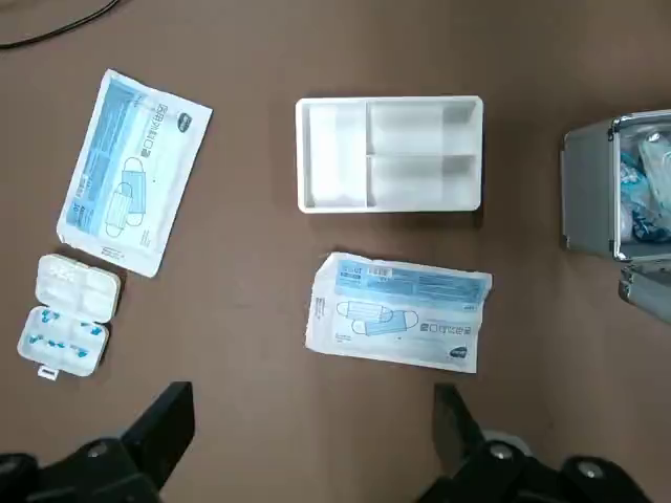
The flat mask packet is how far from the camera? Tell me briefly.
56.0 cm.
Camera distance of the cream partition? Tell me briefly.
Close to 54.5 cm.
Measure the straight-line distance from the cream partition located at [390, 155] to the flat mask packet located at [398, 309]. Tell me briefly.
Roughly 20.9 cm in a straight line.
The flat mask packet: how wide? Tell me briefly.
Maybe 14.3 cm.
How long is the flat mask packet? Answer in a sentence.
It comes to about 24.2 cm.
